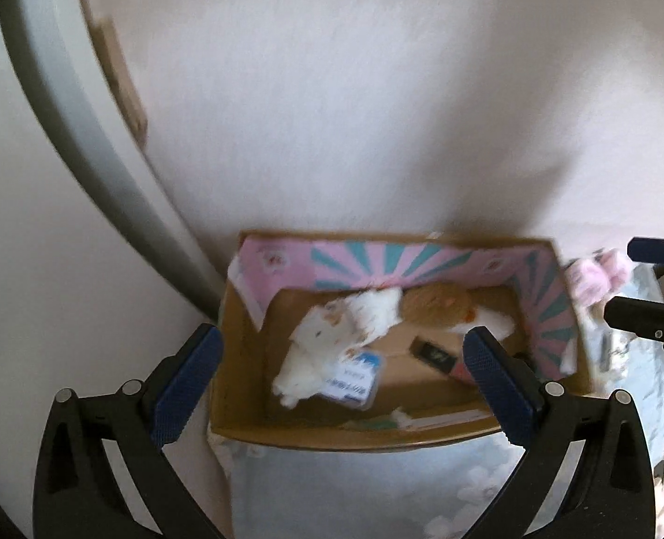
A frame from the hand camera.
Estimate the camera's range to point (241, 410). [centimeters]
approx. 22.9 centimeters

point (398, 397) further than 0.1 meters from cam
yes

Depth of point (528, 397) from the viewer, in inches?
approx. 2.4 inches

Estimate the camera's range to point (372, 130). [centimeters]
approx. 18.3 centimeters

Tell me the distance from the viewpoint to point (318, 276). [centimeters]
approx. 30.4 centimeters

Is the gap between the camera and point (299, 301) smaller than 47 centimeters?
yes

